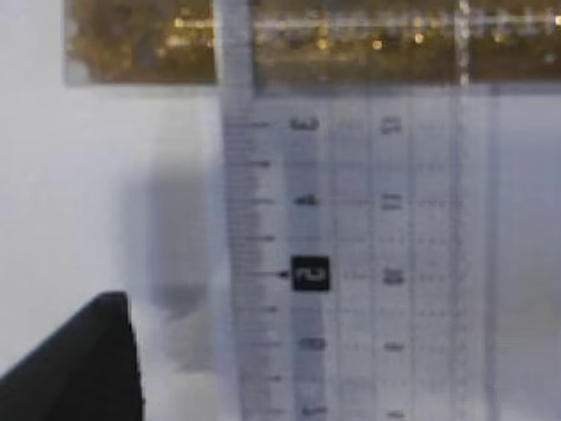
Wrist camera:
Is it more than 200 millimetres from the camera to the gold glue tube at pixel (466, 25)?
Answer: No.
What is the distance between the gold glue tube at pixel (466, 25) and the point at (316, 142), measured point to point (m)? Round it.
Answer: ~0.02 metres
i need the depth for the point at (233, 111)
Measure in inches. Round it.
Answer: Estimated at 4 inches.
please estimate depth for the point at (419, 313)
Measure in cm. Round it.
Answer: It's 11 centimetres away.
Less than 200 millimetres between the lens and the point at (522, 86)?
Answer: Yes.
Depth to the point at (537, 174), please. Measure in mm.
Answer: I'd say 121 millimetres.
